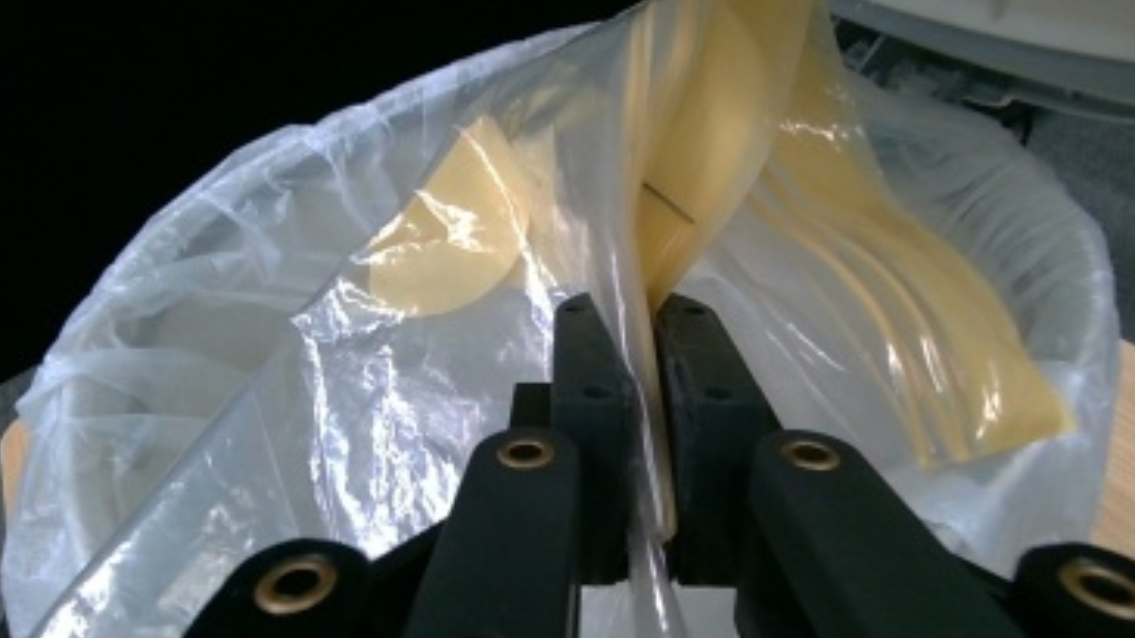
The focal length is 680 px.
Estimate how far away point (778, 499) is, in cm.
6.4
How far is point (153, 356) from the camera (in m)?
0.157
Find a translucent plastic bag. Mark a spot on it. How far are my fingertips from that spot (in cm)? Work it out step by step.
Where the fingertips would meet: at (627, 365), depth ≈ 11.2 cm
Translucent plastic bag: at (287, 306), depth ≈ 18.7 cm
Ahead = object depth − fingertip depth = 18.7 − 11.2 = 7.5 cm
Right of the fingertips ≈ -8.8 cm
Down from the fingertips ≈ -1.2 cm
Total distance = √(ahead² + right² + down²) = √(7.5² + (-8.8)² + (-1.2)²) = 11.6 cm
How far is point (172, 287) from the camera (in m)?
0.168
